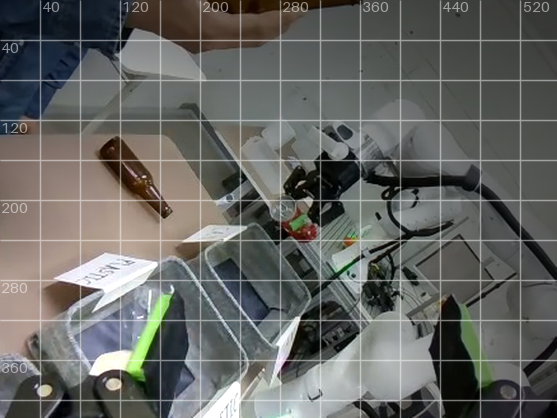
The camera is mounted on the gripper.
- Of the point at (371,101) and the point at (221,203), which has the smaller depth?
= point at (221,203)
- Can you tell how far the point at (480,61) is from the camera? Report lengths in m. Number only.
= 2.94
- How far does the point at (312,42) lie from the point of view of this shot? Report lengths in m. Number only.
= 3.30
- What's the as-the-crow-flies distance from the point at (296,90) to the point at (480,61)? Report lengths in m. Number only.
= 1.38
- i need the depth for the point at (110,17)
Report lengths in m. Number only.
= 0.37
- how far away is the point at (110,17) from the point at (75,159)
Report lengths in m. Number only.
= 0.51
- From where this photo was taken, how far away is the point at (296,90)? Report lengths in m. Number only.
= 3.44
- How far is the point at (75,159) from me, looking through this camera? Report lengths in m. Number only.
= 0.82
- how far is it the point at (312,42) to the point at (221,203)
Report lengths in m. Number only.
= 1.83
